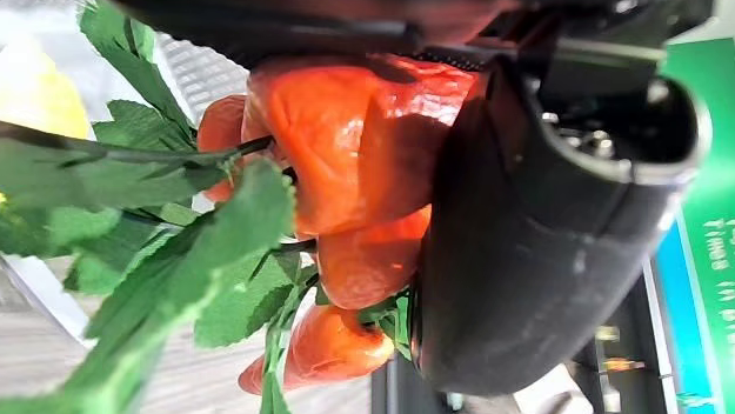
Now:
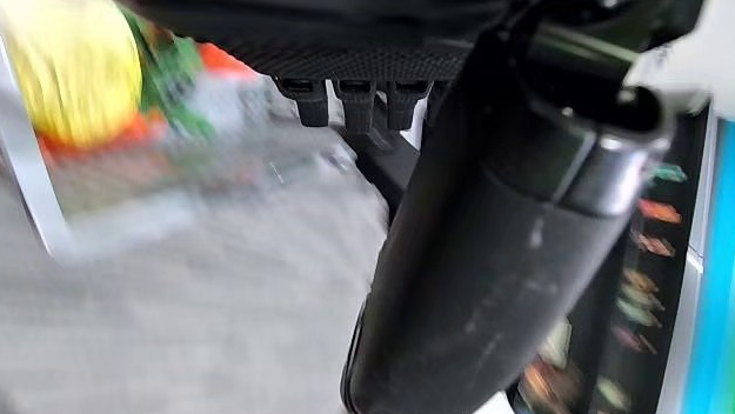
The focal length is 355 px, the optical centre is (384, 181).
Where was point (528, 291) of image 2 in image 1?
on the gripper
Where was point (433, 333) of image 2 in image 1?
on the gripper
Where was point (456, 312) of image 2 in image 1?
on the gripper
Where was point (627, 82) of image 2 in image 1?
on the gripper
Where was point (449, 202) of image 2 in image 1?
on the gripper
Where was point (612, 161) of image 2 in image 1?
on the gripper
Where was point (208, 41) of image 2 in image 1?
on the gripper
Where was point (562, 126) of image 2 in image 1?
on the gripper
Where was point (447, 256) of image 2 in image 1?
on the gripper
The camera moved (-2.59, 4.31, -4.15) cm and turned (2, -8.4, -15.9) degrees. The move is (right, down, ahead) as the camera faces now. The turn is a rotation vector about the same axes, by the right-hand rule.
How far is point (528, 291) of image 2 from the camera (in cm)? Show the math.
Match in image 1: it moves with the camera, so can't triangulate
Depth by eye ≈ 6.1 cm
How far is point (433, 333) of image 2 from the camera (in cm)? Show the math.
Match in image 1: it moves with the camera, so can't triangulate
Depth by eye ≈ 7.0 cm
